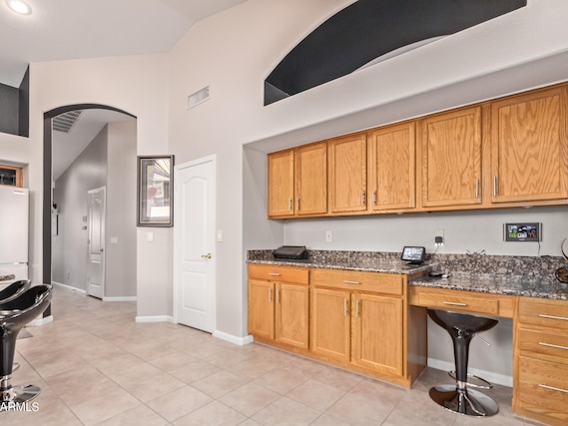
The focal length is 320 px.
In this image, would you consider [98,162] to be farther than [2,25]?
Yes

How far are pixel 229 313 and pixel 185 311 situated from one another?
37.2 inches

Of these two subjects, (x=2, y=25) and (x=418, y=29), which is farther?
(x=2, y=25)

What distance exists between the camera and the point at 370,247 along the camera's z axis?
11.2 feet

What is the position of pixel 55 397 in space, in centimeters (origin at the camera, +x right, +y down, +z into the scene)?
(-177, 143, 251)

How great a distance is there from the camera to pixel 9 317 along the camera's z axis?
2318 mm

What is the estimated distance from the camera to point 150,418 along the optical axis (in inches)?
87.3

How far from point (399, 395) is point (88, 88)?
5.51 metres

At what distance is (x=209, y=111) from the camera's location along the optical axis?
419 cm

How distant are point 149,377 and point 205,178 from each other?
2362mm

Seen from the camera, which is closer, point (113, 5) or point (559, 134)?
point (559, 134)

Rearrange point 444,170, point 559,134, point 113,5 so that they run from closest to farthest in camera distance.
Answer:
point 559,134 < point 444,170 < point 113,5

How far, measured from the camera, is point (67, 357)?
332 centimetres

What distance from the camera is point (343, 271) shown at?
292 cm

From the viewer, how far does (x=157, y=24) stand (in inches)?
168

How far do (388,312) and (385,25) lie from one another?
2.90 metres

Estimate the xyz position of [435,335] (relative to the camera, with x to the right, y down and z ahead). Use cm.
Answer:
(141, 114, 297)

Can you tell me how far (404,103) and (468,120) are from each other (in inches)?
21.4

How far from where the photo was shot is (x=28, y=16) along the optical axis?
3.87 meters

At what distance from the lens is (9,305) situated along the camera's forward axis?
2822 mm

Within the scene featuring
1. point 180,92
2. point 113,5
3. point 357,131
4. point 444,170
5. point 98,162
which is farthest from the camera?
point 98,162

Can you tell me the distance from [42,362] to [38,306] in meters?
1.10

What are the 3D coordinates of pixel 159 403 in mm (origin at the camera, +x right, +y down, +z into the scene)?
(-929, 1421, 2410)
